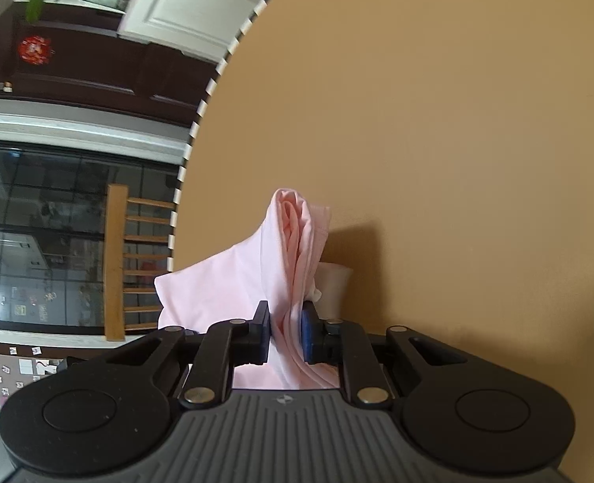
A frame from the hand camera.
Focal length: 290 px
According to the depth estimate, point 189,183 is 0.498 m from the camera.
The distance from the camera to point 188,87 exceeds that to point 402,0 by 1.530 m.
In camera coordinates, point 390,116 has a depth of 0.196 m.
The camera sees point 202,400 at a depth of 0.054 m.
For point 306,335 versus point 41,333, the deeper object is point 41,333.
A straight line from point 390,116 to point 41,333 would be 2.194 m long.
